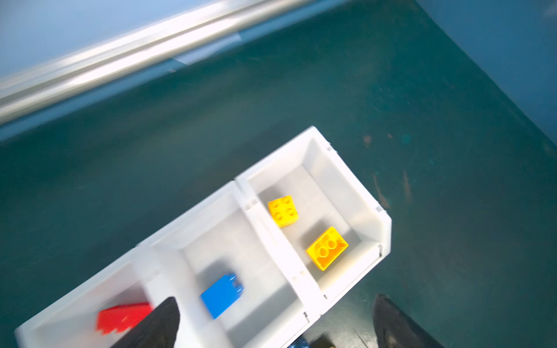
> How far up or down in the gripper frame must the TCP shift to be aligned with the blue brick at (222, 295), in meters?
0.123 meters down.
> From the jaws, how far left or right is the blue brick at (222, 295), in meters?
0.060 meters to the left.
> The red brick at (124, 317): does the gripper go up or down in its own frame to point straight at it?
Down.
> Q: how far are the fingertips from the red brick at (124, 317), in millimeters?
About 241 millimeters.
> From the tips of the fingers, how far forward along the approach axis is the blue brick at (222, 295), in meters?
About 0.093 meters.
